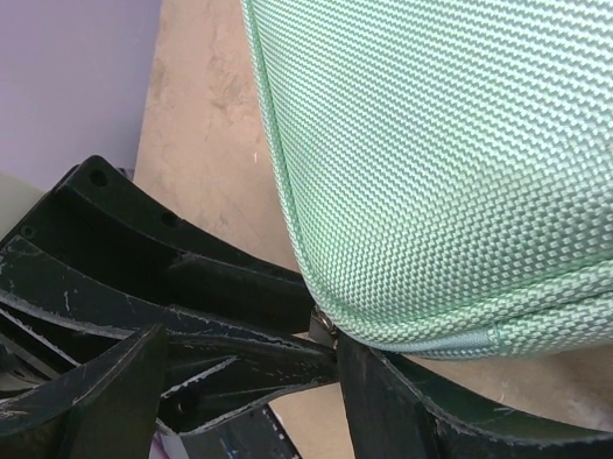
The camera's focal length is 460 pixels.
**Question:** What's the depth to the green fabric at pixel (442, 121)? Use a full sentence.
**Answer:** From the viewpoint of this photo, the green fabric is 0.086 m away.

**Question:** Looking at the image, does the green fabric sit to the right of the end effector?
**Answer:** Yes

